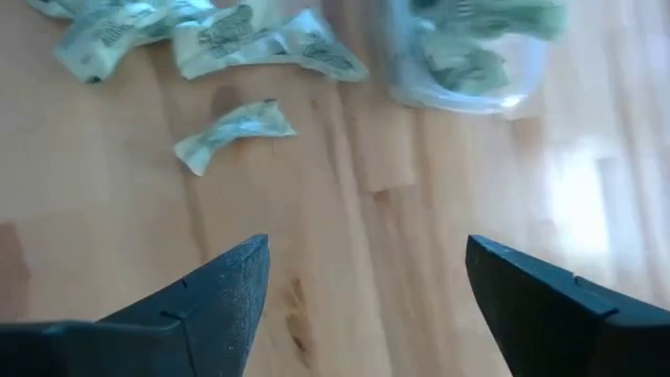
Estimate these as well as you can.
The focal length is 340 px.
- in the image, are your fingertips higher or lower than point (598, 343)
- higher
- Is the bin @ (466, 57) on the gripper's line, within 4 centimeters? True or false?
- false
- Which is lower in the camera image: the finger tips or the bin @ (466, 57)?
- the finger tips
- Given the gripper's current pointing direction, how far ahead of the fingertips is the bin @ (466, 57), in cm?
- 11.7 centimeters
